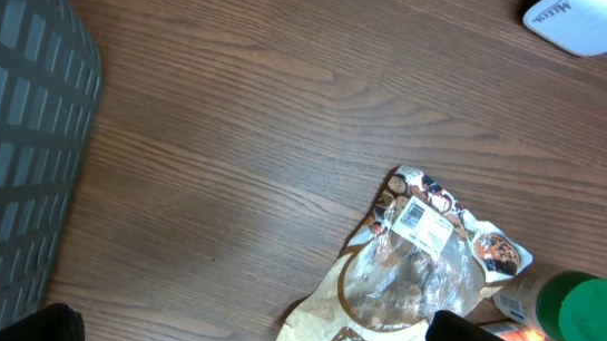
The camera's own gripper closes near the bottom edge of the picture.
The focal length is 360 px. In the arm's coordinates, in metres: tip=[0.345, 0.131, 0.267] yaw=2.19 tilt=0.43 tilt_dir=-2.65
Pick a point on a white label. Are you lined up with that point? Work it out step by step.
White label: at (422, 226)
Going straight down, the gripper lands at: (235, 223)
Offset right in the image ≈ 0.178 m
Offset up in the image ≈ 0.001 m
Image right, in the arm's axes = (cos(yaw), sin(yaw)) = (cos(2.19), sin(2.19)) = (-0.580, 0.814)
Image up, in the arm's axes = (-sin(yaw), cos(yaw)) = (-0.814, -0.580)
Move = offset right × image right + offset up × image up = 0.178 × (-0.580, 0.814) + 0.001 × (-0.814, -0.580) = (-0.104, 0.144) m
Target = tip + move = (0.345, 0.131) + (-0.104, 0.144) = (0.241, 0.275) m
Length of the move = √((-0.104)² + 0.144²) = 0.178 m
Lined up (within 0.02 m)? 0.178 ≥ 0.02, so no
